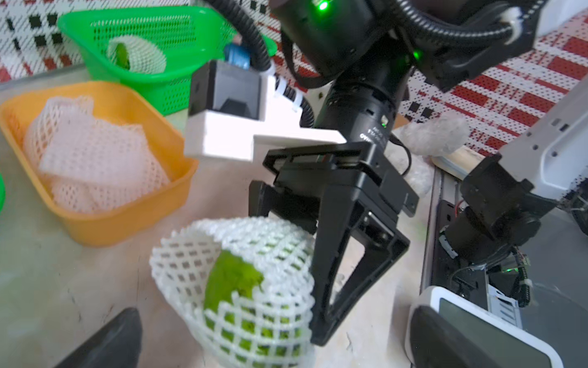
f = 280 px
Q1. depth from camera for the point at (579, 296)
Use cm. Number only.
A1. 46.3

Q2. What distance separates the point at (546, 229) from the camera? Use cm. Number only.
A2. 56.8

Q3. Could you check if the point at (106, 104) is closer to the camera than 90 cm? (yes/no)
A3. Yes.

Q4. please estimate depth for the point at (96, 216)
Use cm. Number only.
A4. 25.8

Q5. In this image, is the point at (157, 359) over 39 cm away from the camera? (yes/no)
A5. No.

